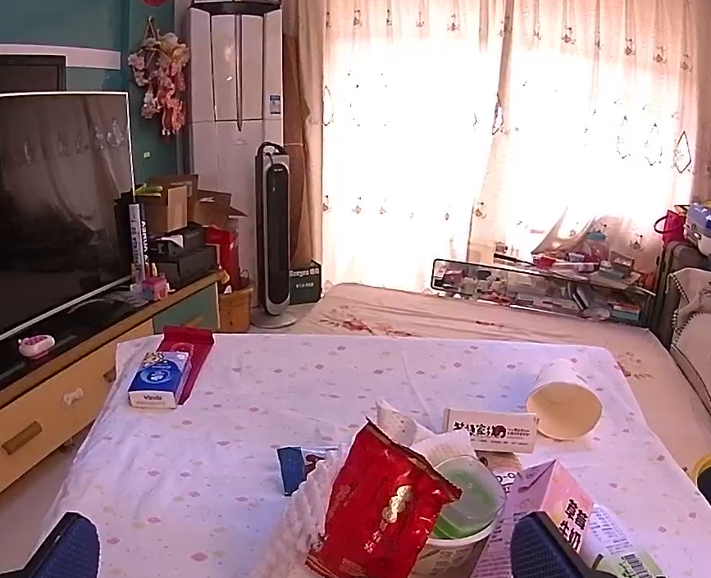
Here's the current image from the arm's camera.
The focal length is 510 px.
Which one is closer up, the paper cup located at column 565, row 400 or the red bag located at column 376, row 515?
red bag

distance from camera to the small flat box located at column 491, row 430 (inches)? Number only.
14.2

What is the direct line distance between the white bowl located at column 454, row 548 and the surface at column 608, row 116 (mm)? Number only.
2959

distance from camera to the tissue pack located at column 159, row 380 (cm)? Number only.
50.2

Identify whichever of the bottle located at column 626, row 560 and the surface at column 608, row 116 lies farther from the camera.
surface at column 608, row 116

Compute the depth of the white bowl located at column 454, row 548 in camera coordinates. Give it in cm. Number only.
27.6

